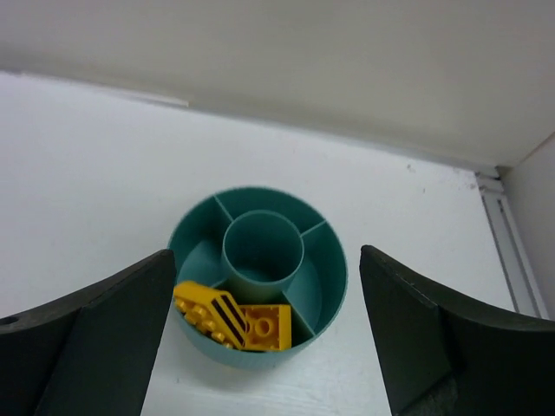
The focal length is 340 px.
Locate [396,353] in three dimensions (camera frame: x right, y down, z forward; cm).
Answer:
(3.5, 4.3, 10.2)

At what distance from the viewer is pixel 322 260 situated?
337mm

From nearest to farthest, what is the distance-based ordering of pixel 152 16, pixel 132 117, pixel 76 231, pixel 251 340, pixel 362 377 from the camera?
pixel 251 340
pixel 362 377
pixel 76 231
pixel 152 16
pixel 132 117

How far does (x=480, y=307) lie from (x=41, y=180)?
0.450 meters

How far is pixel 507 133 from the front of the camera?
51.8cm

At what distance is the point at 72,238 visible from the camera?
35.8 cm

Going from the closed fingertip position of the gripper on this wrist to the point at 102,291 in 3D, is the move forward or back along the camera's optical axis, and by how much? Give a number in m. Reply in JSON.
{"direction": "back", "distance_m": 0.055}

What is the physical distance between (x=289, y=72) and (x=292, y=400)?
40.6 centimetres

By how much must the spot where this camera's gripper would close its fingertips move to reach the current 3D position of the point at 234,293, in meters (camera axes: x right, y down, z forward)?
(-0.029, 0.045, 0.118)

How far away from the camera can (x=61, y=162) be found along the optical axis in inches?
16.10

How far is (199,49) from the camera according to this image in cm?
46.6

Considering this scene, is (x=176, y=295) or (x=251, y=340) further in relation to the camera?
(x=251, y=340)

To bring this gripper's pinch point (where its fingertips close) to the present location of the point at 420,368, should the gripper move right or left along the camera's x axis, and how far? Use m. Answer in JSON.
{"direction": "right", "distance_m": 0.040}

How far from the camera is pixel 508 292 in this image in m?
0.420

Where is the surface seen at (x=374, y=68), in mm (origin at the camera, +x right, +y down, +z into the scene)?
(128, -192, 459)

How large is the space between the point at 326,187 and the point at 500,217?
11.01 inches

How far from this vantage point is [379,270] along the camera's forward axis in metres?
0.118

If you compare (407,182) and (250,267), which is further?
(407,182)

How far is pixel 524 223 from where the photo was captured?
1.692 feet

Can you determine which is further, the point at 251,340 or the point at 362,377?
the point at 362,377

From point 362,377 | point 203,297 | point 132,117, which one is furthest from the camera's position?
point 132,117

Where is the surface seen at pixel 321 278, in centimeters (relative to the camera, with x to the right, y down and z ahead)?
(4.2, 6.8, 34.4)

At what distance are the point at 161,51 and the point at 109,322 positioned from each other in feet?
1.546

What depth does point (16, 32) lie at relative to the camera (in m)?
0.469

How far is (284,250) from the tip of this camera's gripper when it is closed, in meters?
0.152

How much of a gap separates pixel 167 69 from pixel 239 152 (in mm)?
169

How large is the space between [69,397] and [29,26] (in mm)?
566
